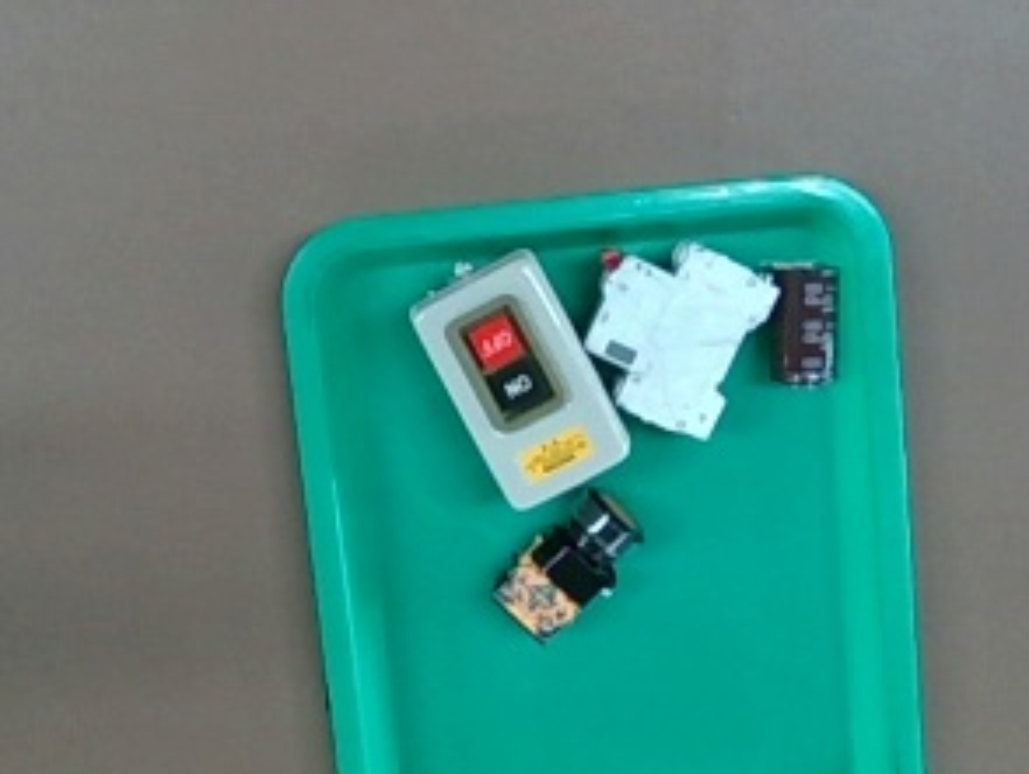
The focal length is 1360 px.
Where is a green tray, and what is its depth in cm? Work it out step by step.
Position in the image: (621, 772)
Endpoints: (315, 587), (907, 527)
Size in pixels = sqrt((907 - 315)^2 + (587 - 527)^2) = 595 px
Actual size: about 26.6 cm
Depth = focal length * actual size / size in pixels = 1360 * 26.6 / 595 = 60.8 cm
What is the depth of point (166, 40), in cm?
59.3
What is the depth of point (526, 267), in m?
0.57
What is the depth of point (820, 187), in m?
0.58
